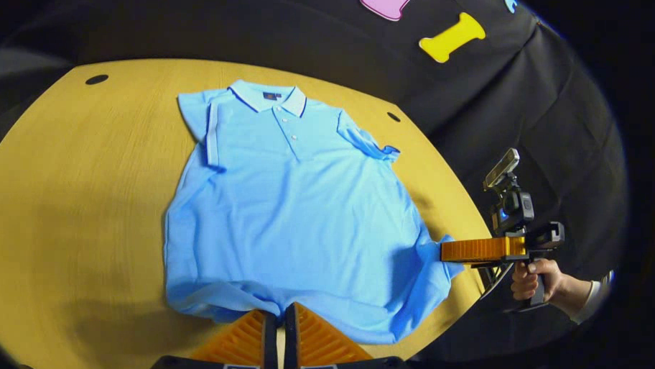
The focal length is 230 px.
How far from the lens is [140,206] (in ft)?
0.572

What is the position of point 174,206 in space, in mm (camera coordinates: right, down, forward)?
(-149, 23, 189)

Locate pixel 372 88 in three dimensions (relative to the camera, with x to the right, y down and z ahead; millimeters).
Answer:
(166, -372, 717)

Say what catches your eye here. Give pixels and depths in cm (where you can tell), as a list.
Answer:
- light blue polo shirt (284,213): 25.9 cm
- yellow wooden table (69,213)

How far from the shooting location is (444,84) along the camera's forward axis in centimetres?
71.8

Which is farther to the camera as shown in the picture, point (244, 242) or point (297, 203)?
point (297, 203)

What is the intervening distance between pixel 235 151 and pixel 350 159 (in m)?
0.202

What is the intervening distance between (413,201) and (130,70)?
690 millimetres

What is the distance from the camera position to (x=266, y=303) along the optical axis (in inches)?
4.82

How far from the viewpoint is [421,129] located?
35.39 inches

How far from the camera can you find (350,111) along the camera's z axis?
0.575 metres

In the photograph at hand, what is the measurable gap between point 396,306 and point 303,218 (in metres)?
0.169

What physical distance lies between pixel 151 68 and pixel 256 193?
45.4 cm

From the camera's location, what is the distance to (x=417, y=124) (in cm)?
88.3

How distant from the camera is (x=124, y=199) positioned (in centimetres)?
16.8

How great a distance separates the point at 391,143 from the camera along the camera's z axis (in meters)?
0.551

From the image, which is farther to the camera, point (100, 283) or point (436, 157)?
point (436, 157)

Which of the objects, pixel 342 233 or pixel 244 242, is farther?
pixel 342 233
